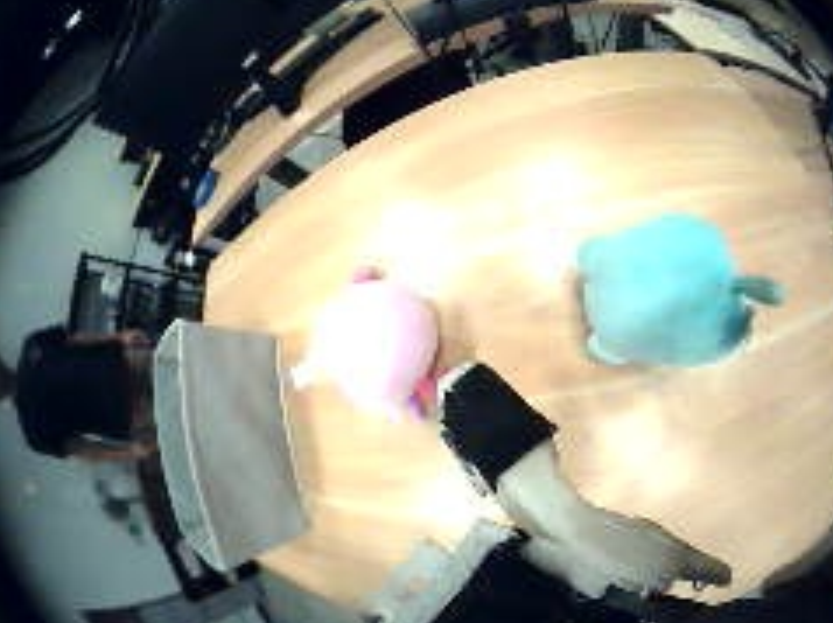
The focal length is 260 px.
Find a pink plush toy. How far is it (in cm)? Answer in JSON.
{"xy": [372, 344], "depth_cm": 20.8}
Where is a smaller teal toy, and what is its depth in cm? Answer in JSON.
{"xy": [666, 295], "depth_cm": 12.4}
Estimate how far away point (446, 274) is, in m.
0.284
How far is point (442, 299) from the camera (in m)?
0.283
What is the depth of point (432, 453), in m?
0.268
